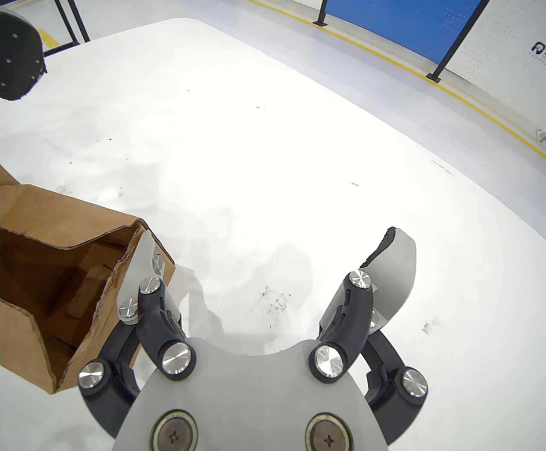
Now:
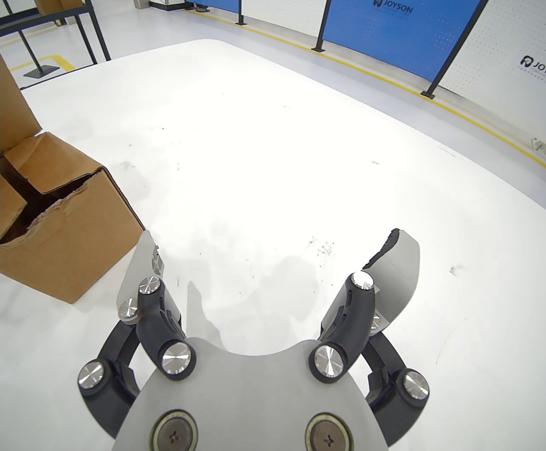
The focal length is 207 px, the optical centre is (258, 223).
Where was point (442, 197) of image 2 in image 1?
[428, 228]
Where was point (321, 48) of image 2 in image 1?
[324, 22]
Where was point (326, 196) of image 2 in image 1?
[291, 230]
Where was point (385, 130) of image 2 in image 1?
[373, 138]
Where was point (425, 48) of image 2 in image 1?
[433, 27]
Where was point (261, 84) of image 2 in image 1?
[235, 77]
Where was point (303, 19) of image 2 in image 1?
out of view
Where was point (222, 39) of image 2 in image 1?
[216, 10]
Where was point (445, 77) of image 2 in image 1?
[452, 59]
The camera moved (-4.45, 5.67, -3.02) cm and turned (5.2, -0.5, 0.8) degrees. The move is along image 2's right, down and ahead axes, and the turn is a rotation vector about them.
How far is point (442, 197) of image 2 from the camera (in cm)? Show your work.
In image 1: (428, 228)
Lens distortion: too large to triangulate
Depth ~ 24.8 cm
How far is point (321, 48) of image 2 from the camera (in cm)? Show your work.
In image 1: (324, 22)
Lens distortion: too large to triangulate
Depth ~ 240.8 cm
